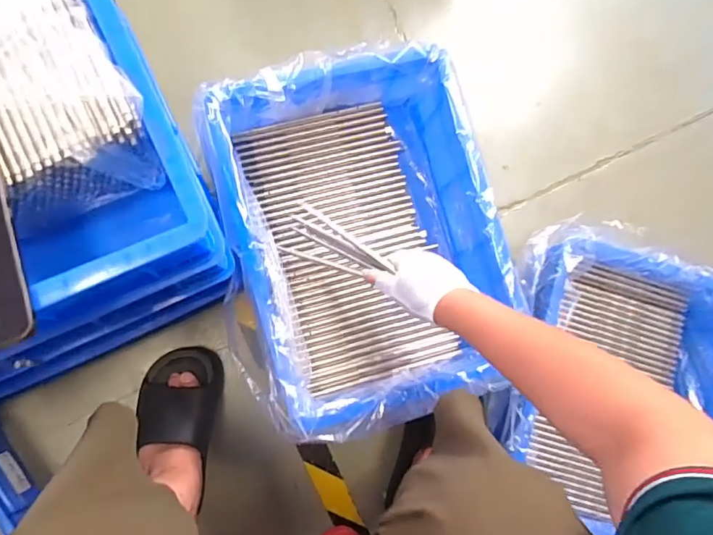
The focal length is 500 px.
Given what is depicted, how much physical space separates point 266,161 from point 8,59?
33.3 cm

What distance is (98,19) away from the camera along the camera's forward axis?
37.2 centimetres

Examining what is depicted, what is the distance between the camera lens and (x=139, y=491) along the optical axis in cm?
43.9

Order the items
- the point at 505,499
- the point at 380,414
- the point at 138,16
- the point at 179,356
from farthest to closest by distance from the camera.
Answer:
the point at 138,16 → the point at 179,356 → the point at 380,414 → the point at 505,499

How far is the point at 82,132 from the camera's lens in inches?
14.60

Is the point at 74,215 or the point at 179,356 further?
the point at 179,356

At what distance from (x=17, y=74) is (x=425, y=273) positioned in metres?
0.405

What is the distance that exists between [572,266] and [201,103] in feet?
1.741

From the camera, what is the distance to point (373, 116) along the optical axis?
0.713m

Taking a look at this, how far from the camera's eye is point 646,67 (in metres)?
0.944

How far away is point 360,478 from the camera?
29.46 inches

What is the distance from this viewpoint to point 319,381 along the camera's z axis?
24.91 inches

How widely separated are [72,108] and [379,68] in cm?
36.3

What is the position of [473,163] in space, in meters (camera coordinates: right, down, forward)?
(0.140, -0.124, 0.624)

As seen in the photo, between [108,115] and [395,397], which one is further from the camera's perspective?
[395,397]

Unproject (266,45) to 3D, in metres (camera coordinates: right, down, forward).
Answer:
(-0.146, -0.351, 0.817)

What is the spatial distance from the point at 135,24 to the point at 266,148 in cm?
33.0

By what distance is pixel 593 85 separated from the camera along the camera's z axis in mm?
938

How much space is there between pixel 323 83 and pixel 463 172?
20.2 centimetres

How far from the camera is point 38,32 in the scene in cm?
37.6

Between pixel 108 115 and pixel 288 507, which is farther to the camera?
pixel 288 507

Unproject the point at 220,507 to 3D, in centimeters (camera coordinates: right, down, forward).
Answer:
(-19.4, 34.2, 67.3)

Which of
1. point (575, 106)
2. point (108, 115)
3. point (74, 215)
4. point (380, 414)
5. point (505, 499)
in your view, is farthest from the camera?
point (575, 106)
